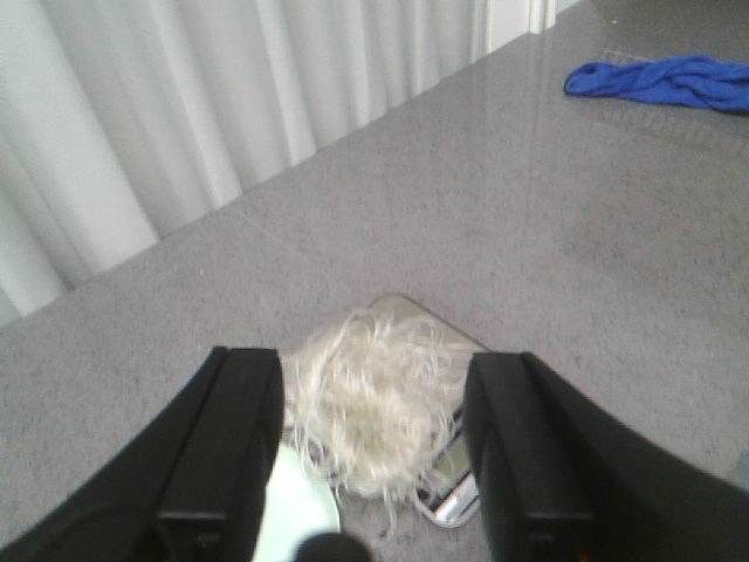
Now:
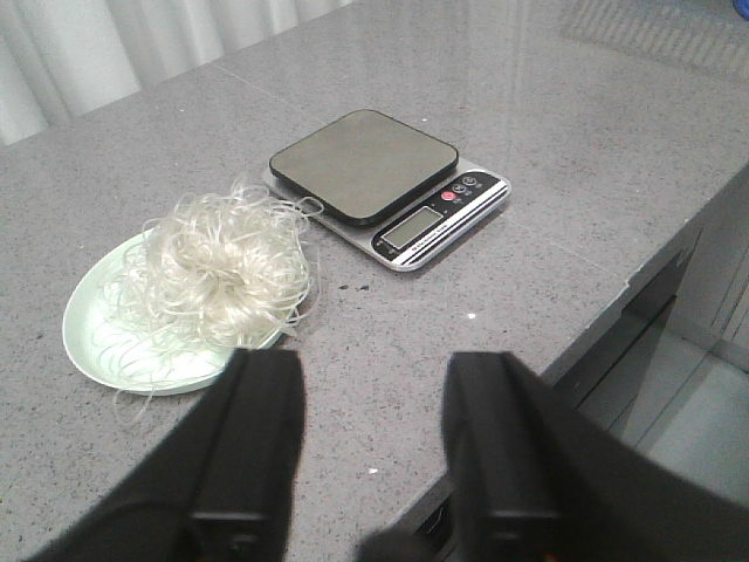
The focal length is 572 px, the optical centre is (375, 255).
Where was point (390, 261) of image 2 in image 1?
[434, 514]
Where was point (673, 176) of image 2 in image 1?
[727, 382]
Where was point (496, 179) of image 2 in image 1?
hidden
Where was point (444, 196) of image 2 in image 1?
hidden
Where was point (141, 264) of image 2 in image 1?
hidden
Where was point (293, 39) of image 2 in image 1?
[311, 173]
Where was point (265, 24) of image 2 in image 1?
[281, 151]
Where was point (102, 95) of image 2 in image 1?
[119, 252]
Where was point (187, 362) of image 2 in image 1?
out of view
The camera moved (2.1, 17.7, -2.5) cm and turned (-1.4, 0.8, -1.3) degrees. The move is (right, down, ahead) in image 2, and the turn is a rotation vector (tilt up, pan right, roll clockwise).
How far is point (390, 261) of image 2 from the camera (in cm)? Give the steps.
Match in image 1: (434, 514)
Lens distortion: small
Without the rotation = (434, 514) rotated by (1.4, -0.8, 1.3) degrees = (420, 498)
Disparity in y = 498 - 261 = 237 px
Pixels from centre = 498 - 255 = 243 px
Depth = (focal length * move down - pixels from centre * move ahead) / disparity = (572 * 17.7 - 243 * (-2.5)) / 237 = (10124.4 - (-607.5)) / 237 = 10731.9 / 237 = 45.3 cm
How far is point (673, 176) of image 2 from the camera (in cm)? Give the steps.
Match in image 1: (727, 382)
Lens distortion: small
Without the rotation = (727, 382) rotated by (1.4, -0.8, 1.3) degrees = (712, 374)
Disparity in y = 374 - 176 = 198 px
Pixels from centre = 374 - 255 = 119 px
Depth = (focal length * move down - pixels from centre * move ahead) / disparity = (572 * 17.7 - 119 * (-2.5)) / 198 = (10124.4 - (-297.5)) / 198 = 10421.9 / 198 = 52.6 cm
